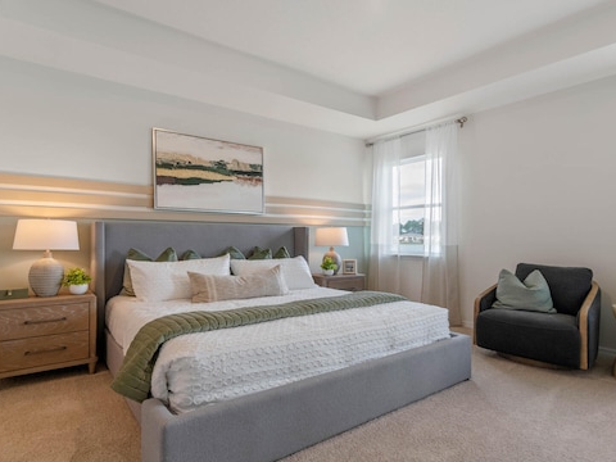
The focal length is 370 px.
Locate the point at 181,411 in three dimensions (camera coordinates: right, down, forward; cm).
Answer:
(-56, 80, 162)

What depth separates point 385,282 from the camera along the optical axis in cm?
532

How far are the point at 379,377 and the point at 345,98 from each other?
3280 mm

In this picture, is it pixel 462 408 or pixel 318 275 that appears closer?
pixel 462 408

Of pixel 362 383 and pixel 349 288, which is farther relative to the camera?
pixel 349 288

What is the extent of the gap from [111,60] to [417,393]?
11.5 ft

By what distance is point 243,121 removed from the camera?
14.3ft

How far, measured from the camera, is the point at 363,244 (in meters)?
5.67

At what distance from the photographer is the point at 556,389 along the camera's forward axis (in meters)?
2.74

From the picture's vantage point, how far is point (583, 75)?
3.46 metres

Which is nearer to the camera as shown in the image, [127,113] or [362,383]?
[362,383]

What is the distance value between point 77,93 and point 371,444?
3.65 metres

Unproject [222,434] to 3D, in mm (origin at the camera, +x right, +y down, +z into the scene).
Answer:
(-380, 904, 1637)

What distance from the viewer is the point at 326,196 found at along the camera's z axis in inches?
204

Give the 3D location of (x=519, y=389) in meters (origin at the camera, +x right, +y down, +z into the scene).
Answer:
(1.53, 1.15, 2.72)

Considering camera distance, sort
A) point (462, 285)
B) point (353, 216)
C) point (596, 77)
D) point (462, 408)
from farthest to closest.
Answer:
1. point (353, 216)
2. point (462, 285)
3. point (596, 77)
4. point (462, 408)

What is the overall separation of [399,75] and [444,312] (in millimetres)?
2614

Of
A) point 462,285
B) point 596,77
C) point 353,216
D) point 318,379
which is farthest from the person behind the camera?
point 353,216

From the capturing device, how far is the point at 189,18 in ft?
9.73

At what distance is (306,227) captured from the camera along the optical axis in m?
4.60

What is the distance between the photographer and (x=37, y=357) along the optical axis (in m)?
2.73

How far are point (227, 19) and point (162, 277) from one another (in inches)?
86.2

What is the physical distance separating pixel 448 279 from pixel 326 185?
2.01m
